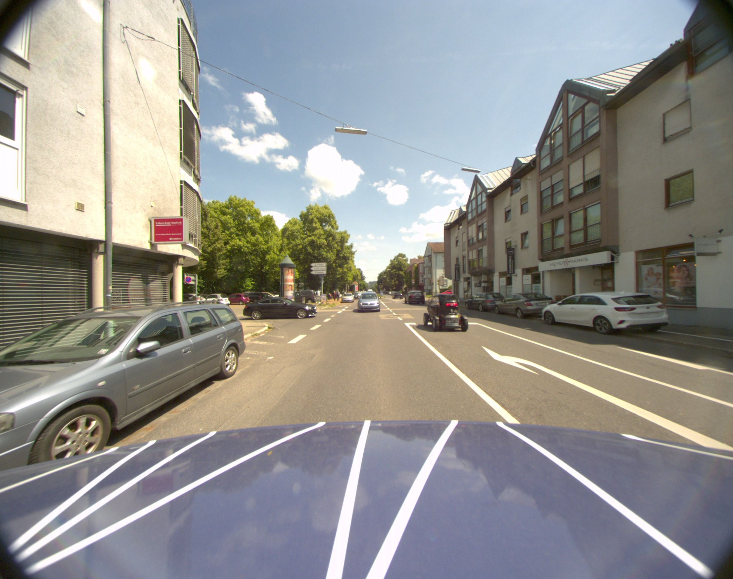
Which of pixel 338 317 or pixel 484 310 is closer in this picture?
pixel 338 317

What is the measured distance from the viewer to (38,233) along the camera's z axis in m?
5.12

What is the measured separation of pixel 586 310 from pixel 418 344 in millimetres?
6851

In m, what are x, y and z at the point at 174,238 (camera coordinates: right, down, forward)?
(-5.62, -1.57, 7.48)

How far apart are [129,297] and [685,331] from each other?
64.8 ft

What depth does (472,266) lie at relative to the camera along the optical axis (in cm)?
2871

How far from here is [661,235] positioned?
36.2 feet

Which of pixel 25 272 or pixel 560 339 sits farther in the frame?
pixel 560 339

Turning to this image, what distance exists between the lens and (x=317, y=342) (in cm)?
878

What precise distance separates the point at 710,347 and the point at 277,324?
1678 centimetres

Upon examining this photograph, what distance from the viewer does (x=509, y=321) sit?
49.4 feet

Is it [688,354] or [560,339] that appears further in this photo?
[560,339]

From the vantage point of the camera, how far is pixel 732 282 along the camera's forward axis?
8.91 meters

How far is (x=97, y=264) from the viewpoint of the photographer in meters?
6.27

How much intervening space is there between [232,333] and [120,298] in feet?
15.5

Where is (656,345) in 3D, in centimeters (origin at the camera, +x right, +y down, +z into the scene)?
(888, 164, 792)

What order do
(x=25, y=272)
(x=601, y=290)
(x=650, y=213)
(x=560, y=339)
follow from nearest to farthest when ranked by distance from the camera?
1. (x=25, y=272)
2. (x=560, y=339)
3. (x=650, y=213)
4. (x=601, y=290)

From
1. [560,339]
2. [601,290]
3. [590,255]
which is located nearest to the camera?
[560,339]

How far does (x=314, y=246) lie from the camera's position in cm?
3615

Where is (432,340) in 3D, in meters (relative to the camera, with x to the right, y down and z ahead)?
(2.25, 1.67, 8.91)

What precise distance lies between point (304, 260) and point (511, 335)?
28.5 metres

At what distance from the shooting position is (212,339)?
4530mm

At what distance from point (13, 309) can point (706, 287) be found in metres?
20.1
